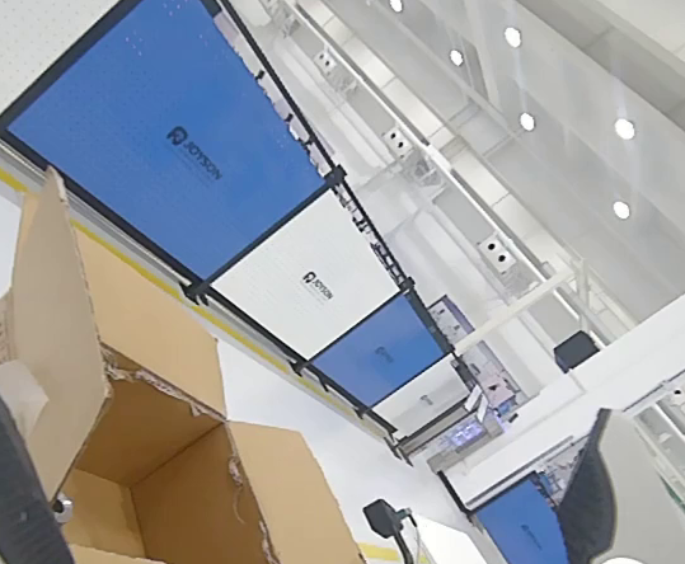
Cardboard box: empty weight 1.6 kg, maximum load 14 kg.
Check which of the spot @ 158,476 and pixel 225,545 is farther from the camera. spot @ 158,476
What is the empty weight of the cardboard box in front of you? 1.6 kg
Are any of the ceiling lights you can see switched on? Yes, several are lit.
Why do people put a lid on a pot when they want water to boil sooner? The lid keeps heat and steam from escaping, so the water warms up faster.
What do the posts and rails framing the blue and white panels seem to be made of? Black-coated metal
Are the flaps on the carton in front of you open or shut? The flaps are open.
